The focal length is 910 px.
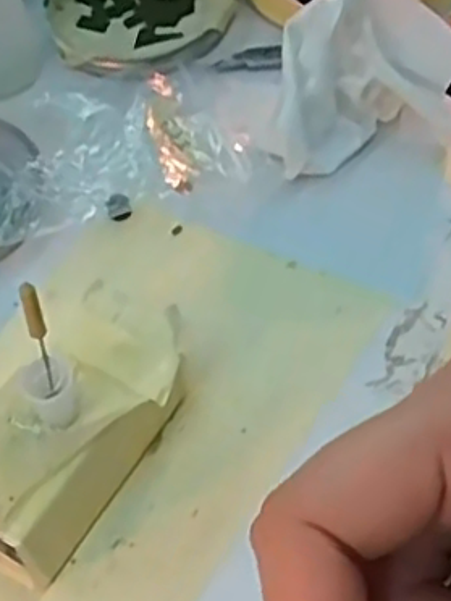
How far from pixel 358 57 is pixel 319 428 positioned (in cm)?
14.5

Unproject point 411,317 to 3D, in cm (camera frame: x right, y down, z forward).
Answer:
(6.1, 0.6, 30.3)

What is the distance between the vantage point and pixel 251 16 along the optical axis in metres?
0.403

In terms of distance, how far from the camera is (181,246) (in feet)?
1.074

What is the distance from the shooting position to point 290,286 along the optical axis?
1.039ft

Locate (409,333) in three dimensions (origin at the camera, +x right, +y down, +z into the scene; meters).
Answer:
(0.060, 0.011, 0.299)

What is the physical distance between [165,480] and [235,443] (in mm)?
25

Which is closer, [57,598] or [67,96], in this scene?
[57,598]

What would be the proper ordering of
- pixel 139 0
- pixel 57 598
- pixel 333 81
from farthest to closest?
pixel 139 0
pixel 333 81
pixel 57 598

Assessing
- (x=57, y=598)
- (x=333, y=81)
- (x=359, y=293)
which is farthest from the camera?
(x=333, y=81)

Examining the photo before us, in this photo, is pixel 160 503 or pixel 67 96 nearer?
pixel 160 503

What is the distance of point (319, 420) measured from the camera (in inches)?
11.10

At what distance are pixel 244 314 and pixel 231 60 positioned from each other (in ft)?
0.414

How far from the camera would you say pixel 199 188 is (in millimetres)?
339

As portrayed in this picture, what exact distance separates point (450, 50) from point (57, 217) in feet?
0.490

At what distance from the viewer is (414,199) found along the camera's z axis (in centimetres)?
33.5

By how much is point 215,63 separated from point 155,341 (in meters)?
0.163

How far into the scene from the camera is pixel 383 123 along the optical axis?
35.5 centimetres

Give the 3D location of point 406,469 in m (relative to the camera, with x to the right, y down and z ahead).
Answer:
(0.031, 0.028, 0.152)

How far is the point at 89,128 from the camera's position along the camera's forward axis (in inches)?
14.11

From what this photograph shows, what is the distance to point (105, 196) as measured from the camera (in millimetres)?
334

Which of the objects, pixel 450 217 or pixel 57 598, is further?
pixel 450 217

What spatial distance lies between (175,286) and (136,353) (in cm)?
5.9
